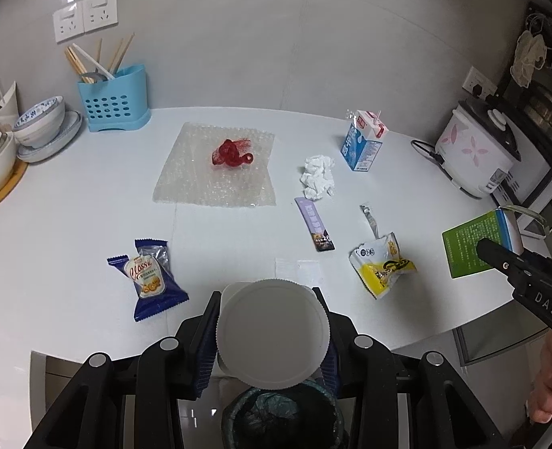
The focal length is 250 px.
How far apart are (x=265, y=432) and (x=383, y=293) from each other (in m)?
0.643

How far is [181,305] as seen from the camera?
257 millimetres

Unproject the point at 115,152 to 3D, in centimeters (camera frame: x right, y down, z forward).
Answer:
(-30.9, -14.6, 39.3)

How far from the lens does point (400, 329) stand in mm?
283

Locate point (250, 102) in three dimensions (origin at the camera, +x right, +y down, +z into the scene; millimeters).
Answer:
(-58, -293, 540)

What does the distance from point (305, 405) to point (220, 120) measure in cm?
80.3

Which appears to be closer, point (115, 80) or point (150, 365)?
point (150, 365)

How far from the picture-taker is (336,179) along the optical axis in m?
0.441

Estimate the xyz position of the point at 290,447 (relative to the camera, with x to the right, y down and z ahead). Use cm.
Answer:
(5.3, 64.8, 50.2)

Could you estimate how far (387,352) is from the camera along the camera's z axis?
6.6 cm

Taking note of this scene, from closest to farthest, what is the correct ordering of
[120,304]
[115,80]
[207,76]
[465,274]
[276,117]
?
[465,274] < [120,304] < [115,80] < [207,76] < [276,117]

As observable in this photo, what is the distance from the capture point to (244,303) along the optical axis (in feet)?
0.238

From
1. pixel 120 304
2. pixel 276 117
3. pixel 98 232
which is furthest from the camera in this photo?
pixel 276 117

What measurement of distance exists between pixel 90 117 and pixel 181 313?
48.7 centimetres

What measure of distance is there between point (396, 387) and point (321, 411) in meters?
0.648

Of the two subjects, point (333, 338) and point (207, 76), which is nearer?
point (333, 338)

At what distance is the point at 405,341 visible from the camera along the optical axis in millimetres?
273

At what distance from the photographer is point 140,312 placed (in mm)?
227

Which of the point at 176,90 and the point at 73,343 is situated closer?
the point at 73,343

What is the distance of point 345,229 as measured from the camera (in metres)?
0.369

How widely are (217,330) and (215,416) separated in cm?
99.4

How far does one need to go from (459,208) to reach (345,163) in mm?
330

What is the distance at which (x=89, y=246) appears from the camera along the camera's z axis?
272mm
